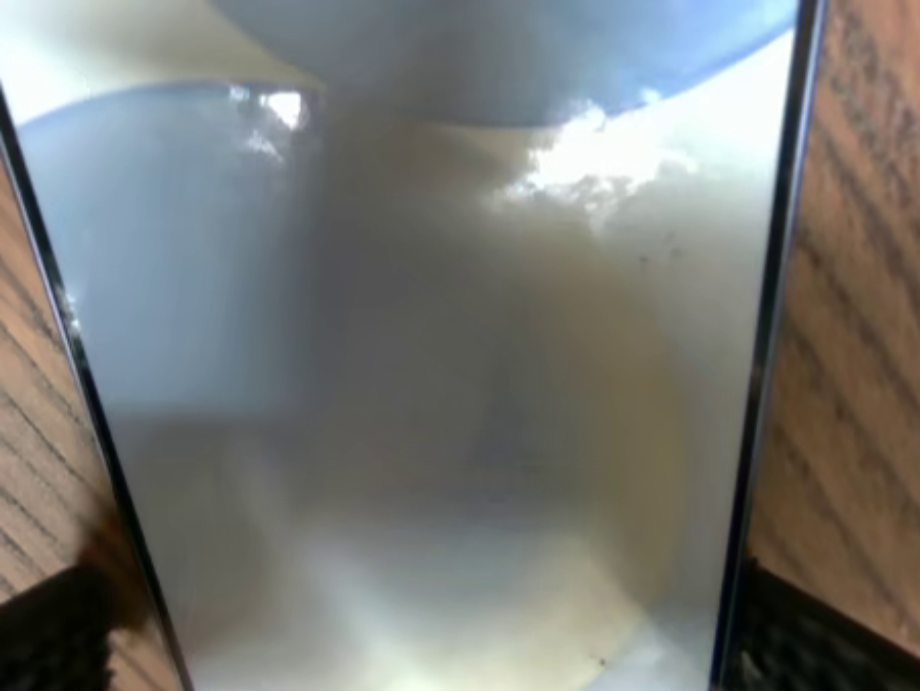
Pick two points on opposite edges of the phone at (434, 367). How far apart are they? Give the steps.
Real size ≈ 8.4 cm
Endpoints: (74, 367), (765, 367)
Size in pixels = 765 − 74 = 691 px
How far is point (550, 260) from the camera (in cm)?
7.5
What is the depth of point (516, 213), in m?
0.07
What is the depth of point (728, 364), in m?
0.08
